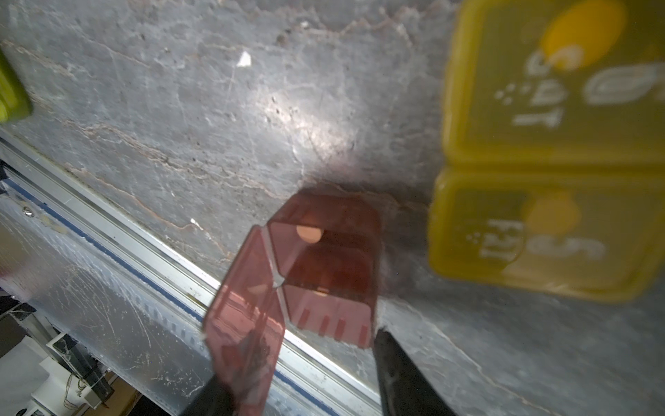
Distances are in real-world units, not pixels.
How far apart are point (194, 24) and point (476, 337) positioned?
157 mm

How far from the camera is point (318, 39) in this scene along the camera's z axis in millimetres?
68

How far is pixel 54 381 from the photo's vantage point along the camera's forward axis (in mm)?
624

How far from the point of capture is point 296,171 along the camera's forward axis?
93 mm

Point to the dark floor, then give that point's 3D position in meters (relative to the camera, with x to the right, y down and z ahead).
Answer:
[215, 107], at (-0.042, -0.037, 0.092)

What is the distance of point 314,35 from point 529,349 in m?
0.133

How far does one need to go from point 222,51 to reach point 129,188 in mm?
113

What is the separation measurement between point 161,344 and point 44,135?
23.1 centimetres

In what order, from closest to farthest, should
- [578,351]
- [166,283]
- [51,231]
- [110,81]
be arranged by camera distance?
1. [578,351]
2. [110,81]
3. [166,283]
4. [51,231]

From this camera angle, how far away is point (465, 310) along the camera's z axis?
0.095 m

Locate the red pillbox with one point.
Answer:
(324, 267)

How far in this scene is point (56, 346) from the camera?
477 mm

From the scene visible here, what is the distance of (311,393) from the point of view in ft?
0.614

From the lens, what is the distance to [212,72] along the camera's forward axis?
0.086 m

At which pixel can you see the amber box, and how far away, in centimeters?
[539,216], 4.8 centimeters

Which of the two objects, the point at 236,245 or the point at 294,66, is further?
the point at 236,245

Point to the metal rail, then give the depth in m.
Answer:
(153, 255), 0.176 m

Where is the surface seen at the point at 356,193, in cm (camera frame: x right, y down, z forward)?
(1.3, -0.5, 8.8)

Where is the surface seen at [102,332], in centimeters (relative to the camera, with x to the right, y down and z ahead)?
(-34.4, 18.3, 36.7)

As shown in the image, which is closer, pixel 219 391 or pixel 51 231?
pixel 219 391

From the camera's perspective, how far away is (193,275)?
16.8 cm
